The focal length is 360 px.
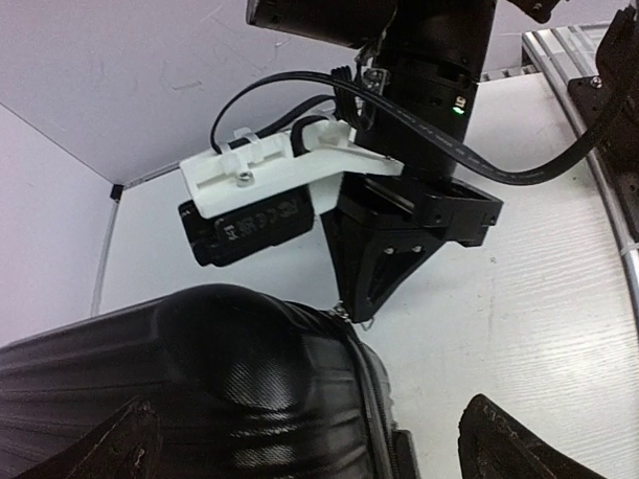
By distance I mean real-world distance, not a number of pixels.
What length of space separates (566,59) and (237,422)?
0.497 meters

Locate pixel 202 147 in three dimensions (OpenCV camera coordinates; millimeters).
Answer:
(-192, -151, 555)

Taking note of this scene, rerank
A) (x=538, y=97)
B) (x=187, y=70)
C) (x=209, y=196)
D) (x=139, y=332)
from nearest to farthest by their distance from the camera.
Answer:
(x=209, y=196) < (x=139, y=332) < (x=538, y=97) < (x=187, y=70)

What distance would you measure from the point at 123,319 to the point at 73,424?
0.072 meters

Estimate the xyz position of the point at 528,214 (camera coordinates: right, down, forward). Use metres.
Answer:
(0.203, -0.024, 0.306)

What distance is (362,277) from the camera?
0.191m

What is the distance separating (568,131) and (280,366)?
1.248 feet

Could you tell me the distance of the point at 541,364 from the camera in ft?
0.832

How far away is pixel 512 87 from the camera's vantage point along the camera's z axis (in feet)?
1.198

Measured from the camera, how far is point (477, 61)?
0.479 ft

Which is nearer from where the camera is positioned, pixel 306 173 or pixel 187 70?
pixel 306 173

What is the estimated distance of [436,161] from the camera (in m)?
0.162

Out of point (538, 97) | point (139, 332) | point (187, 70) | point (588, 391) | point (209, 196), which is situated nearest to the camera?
point (209, 196)

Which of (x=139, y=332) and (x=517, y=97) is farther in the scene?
(x=517, y=97)

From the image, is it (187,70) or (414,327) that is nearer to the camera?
(414,327)

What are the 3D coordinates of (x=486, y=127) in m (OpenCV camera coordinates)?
(0.188, -0.126, 0.359)

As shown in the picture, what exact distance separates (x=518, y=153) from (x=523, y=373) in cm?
22.2

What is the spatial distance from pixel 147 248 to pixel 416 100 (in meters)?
0.474

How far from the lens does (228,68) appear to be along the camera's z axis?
1.357 ft

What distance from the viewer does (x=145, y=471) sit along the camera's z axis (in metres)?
0.079

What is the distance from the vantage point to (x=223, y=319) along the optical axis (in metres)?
0.145

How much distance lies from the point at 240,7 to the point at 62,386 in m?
0.393

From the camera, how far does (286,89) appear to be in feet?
1.474
